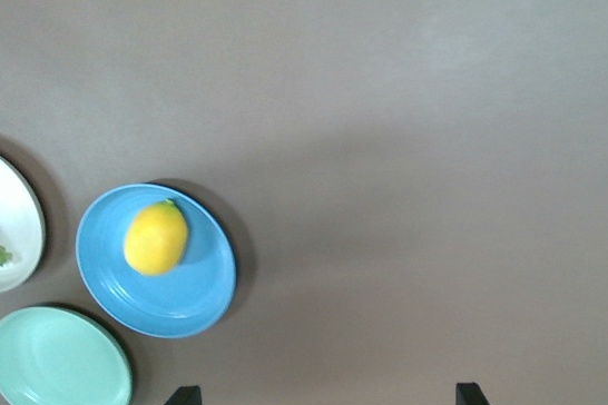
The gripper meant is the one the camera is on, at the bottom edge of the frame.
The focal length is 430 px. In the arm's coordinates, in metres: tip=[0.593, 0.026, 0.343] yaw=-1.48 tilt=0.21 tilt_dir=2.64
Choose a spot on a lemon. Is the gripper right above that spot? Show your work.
Lemon: pixel (157, 236)
Spot straight below the gripper: (382, 197)
Gap right in the picture ≈ -0.244 m
Gap up in the picture ≈ -0.031 m
Picture right, in the arm's axes = (cos(yaw), sin(yaw)) = (cos(-1.48), sin(-1.48)) = (0.091, -0.996)
Picture up, in the arm's axes = (-sin(yaw), cos(yaw)) = (0.996, 0.091)
Move = gap right · picture right + gap up · picture up = -0.244 · (0.091, -0.996) + (-0.031) · (0.996, 0.091) = (-0.053, 0.240) m
New position = tip + move = (0.593, 0.026) + (-0.053, 0.240) = (0.540, 0.266) m
Length of the move = √((-0.053)² + 0.240²) = 0.246 m
Lined up (within 0.02 m)? 0.246 ≥ 0.02, so no
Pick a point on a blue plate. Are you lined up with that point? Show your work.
Blue plate: pixel (179, 303)
Spot straight below the gripper: (382, 197)
Gap right in the picture ≈ -0.259 m
Gap up in the picture ≈ -0.137 m
Picture right, in the arm's axes = (cos(yaw), sin(yaw)) = (cos(-1.48), sin(-1.48)) = (0.091, -0.996)
Picture up, in the arm's axes = (-sin(yaw), cos(yaw)) = (0.996, 0.091)
Move = gap right · picture right + gap up · picture up = -0.259 · (0.091, -0.996) + (-0.137) · (0.996, 0.091) = (-0.160, 0.245) m
New position = tip + move = (0.593, 0.026) + (-0.160, 0.245) = (0.433, 0.271) m
Length of the move = √((-0.160)² + 0.245²) = 0.293 m
Lined up (within 0.02 m)? 0.293 ≥ 0.02, so no
